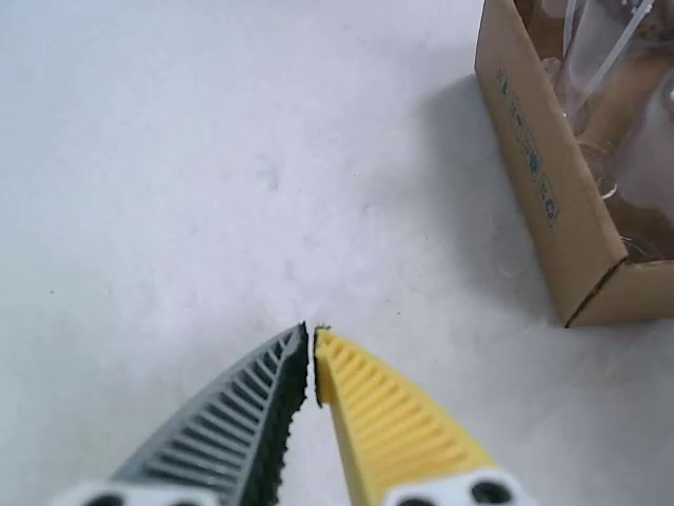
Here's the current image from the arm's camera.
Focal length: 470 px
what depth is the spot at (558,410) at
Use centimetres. I'd estimate 16.5 centimetres.
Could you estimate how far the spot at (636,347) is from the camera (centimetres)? It's about 17.2 centimetres away.
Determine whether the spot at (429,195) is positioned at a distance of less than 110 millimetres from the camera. Nope
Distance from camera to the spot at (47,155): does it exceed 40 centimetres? Nope
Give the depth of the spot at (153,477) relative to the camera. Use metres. Depth: 0.086 metres.
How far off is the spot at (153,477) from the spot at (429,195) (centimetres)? approx 16.6 centimetres
